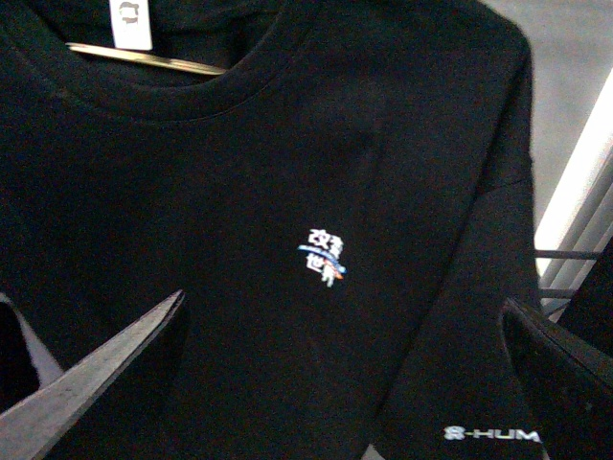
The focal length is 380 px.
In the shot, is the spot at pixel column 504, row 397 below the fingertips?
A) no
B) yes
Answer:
B)
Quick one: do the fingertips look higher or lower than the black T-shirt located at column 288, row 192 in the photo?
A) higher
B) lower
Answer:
B)
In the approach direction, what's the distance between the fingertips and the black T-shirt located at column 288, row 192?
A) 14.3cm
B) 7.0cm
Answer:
A)
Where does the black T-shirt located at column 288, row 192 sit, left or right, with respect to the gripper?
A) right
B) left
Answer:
B)
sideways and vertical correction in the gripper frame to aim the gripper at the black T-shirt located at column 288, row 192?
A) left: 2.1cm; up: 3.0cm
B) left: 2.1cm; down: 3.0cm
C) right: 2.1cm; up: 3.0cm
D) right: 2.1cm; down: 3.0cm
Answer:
B)
